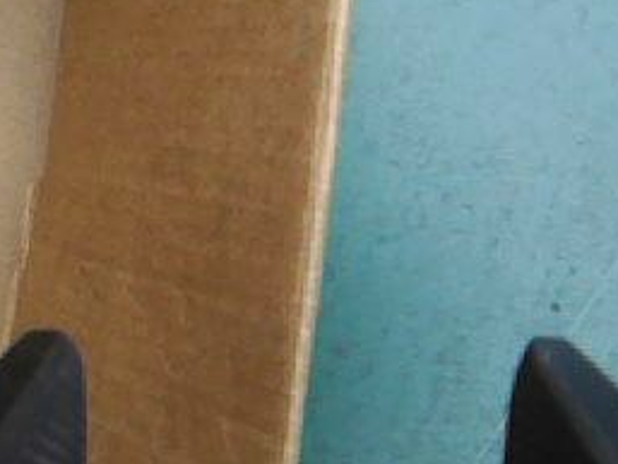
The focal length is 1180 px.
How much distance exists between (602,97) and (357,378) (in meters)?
0.09

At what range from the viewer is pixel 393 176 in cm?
28.8

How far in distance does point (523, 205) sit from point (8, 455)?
20.8 centimetres

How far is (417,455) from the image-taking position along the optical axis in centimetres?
28.7

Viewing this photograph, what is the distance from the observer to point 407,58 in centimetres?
28.9

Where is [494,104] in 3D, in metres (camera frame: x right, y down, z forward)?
(0.045, -0.031, 0.288)

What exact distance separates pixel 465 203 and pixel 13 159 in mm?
110

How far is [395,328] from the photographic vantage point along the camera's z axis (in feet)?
0.94

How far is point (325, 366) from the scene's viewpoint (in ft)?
0.94

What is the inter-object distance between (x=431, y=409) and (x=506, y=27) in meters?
0.09

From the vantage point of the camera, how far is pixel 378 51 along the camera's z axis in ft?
0.95

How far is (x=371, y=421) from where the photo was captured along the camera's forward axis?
28.7 cm

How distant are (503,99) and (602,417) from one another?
0.19 metres

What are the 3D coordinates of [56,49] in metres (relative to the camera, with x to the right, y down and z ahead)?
(-0.062, -0.045, 0.287)

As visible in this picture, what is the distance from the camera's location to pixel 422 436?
0.942 feet

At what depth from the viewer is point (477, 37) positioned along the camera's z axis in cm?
28.9

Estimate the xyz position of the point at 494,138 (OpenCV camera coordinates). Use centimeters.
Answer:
(4.5, -2.3, 28.8)
